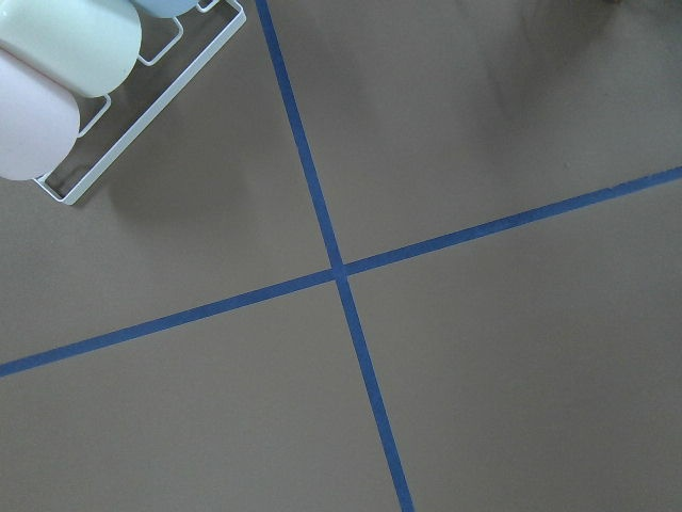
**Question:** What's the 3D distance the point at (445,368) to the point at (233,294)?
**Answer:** About 180 mm, straight-line.

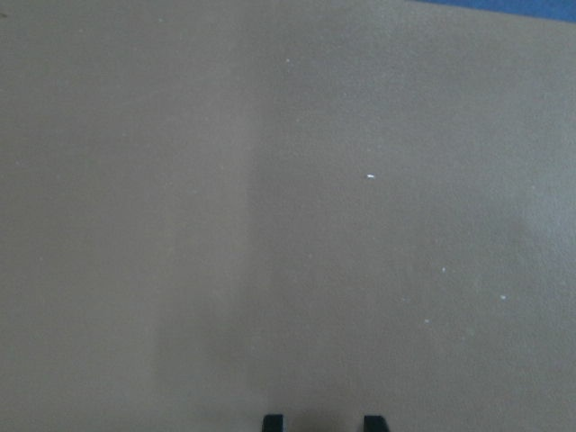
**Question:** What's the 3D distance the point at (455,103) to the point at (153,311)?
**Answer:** About 147 mm, straight-line.

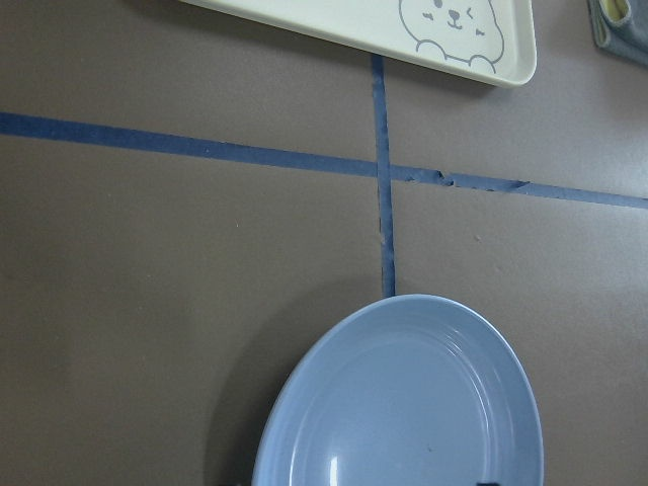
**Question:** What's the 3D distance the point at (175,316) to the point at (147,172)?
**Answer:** About 72 mm, straight-line.

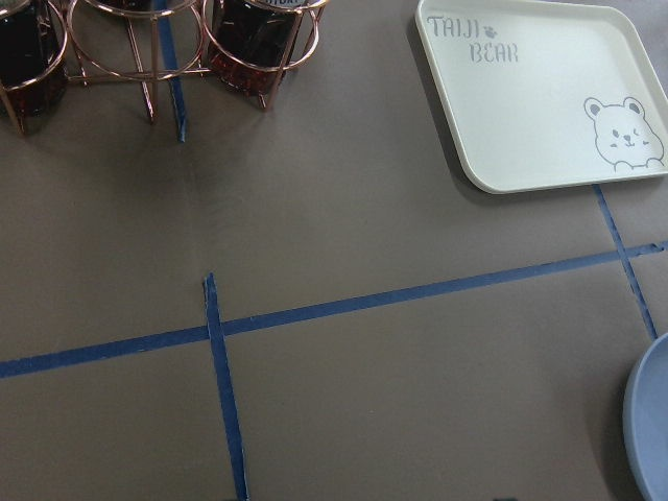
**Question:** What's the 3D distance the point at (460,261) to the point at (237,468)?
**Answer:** About 241 mm, straight-line.

